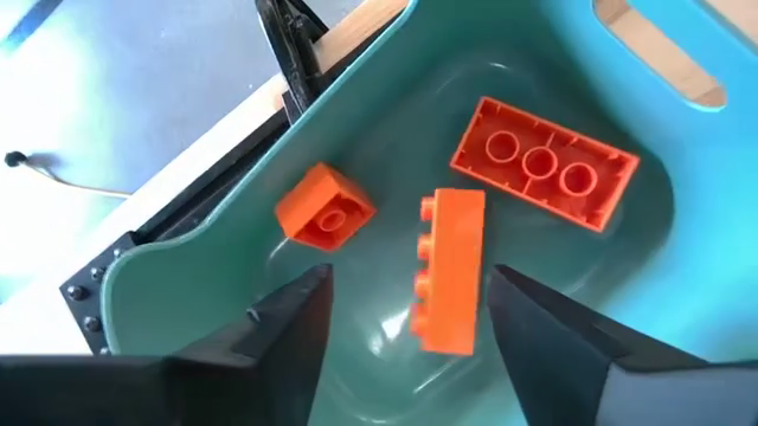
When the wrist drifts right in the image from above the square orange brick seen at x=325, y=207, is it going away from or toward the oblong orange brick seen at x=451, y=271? toward
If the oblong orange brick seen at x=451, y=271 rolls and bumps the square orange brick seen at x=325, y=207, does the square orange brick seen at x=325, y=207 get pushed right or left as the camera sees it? left
